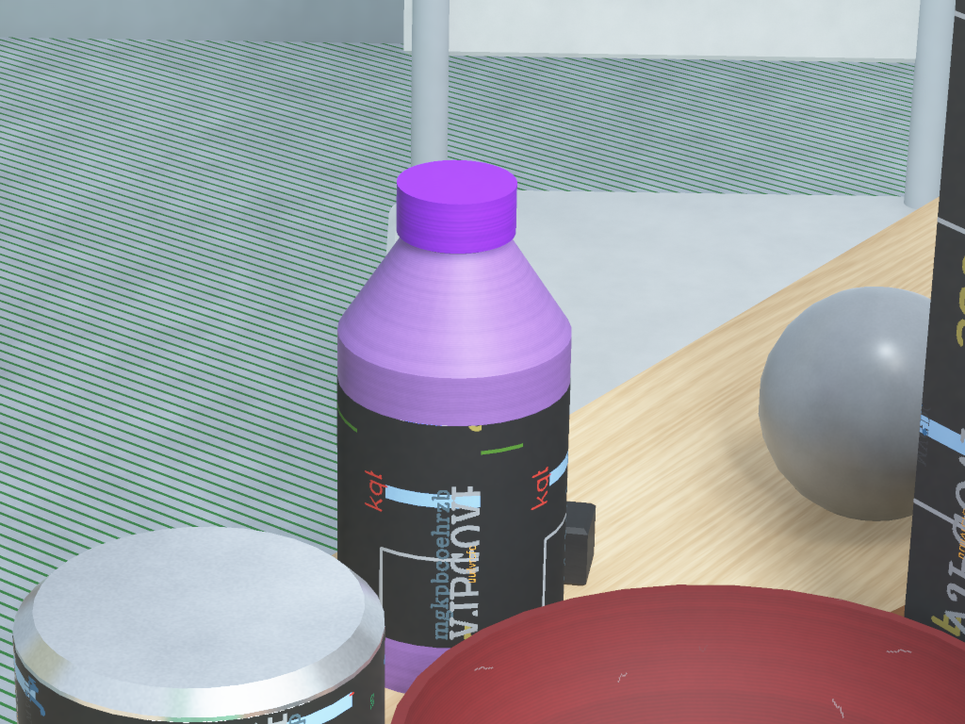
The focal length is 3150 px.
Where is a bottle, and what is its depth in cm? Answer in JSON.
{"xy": [452, 420], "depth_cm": 77.7}
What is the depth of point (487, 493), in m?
0.787
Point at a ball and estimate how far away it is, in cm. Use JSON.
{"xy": [849, 401], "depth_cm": 86.7}
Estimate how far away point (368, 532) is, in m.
0.800
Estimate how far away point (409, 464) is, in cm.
78.5
